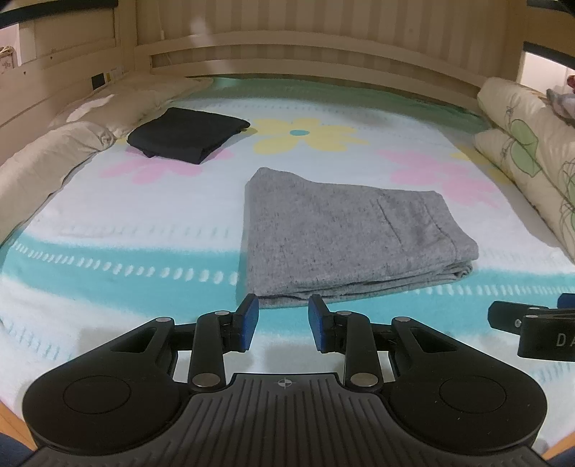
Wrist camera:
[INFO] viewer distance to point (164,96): 74.6 centimeters
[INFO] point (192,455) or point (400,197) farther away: point (400,197)
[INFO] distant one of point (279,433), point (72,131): point (72,131)
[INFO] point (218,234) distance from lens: 33.3 centimeters
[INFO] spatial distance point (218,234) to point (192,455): 30.8 centimeters
